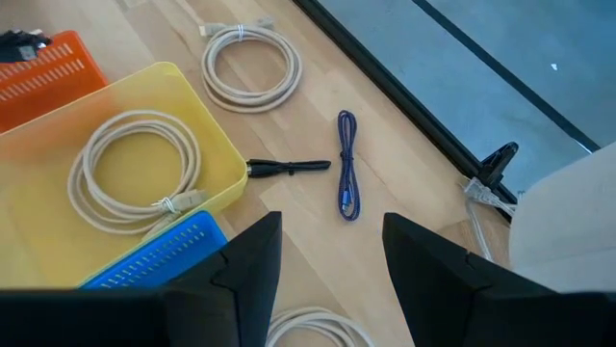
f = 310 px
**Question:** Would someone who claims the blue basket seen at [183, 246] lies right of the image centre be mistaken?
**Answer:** yes

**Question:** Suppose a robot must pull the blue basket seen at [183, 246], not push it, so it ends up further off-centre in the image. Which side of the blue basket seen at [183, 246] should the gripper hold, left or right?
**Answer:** left

